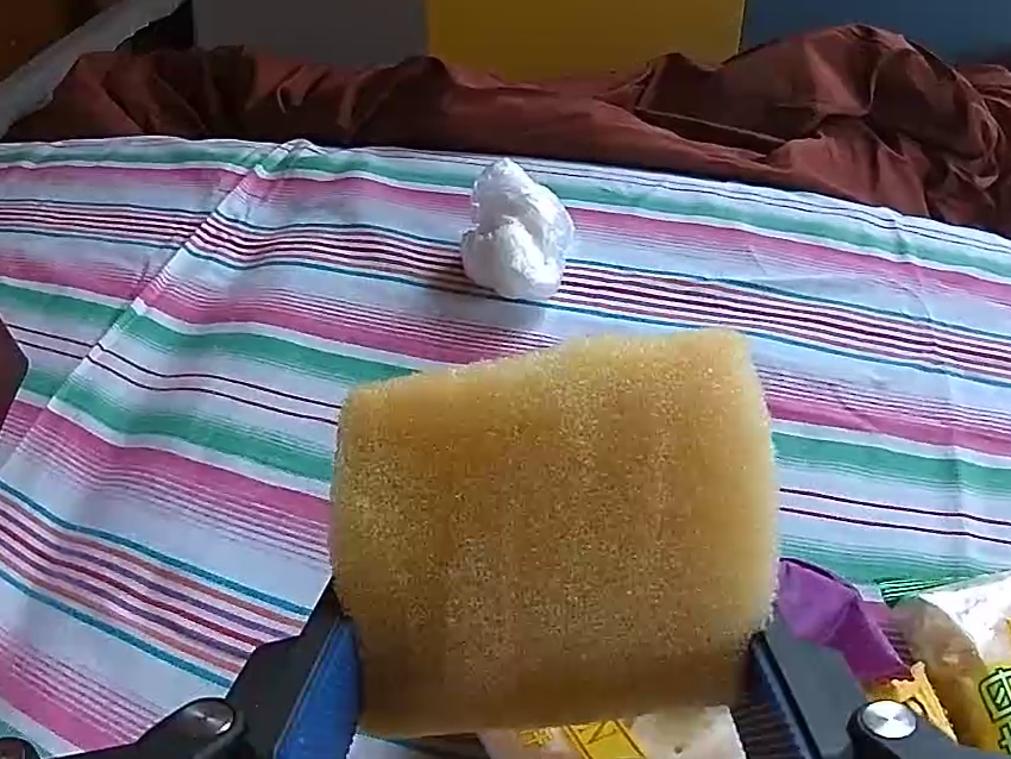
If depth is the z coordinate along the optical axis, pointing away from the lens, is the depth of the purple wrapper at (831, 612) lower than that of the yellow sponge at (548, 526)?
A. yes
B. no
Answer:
B. no
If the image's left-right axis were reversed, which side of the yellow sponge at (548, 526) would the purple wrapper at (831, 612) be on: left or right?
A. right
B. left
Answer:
B. left
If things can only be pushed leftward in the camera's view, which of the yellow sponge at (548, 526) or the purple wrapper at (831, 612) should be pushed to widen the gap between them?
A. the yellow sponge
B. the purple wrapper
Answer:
A. the yellow sponge
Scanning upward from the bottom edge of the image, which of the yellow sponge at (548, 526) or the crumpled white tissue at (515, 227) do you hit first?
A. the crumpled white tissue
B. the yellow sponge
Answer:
B. the yellow sponge
